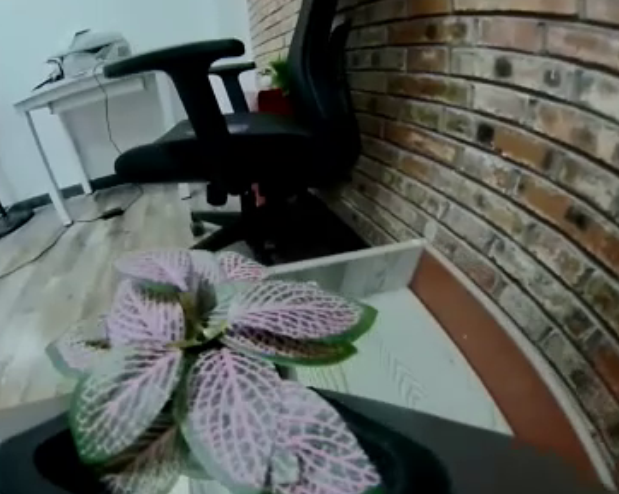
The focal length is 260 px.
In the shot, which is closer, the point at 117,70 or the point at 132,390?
the point at 132,390

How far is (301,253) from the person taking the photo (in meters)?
0.933

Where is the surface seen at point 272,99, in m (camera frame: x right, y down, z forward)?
(-0.109, -0.550, 0.911)

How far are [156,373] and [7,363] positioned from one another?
946 millimetres

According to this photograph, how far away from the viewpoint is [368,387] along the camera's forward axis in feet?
0.748

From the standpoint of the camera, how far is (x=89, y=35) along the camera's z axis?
0.776 m

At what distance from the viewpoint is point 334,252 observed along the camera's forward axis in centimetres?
94.6

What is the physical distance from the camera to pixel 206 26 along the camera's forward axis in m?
1.247

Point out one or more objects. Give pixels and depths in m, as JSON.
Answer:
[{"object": "plant", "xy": [212, 383], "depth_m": 0.073}]

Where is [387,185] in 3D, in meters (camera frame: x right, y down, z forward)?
(0.214, -0.164, 0.730)

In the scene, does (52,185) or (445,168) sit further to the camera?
(52,185)

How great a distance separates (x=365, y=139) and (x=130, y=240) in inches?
40.08

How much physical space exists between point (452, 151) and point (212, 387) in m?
0.605

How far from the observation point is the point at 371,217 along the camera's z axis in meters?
0.826

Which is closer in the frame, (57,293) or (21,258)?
(57,293)

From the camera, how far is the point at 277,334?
89 millimetres

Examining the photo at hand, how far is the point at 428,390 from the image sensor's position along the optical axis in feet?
0.753

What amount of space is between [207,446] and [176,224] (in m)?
1.201
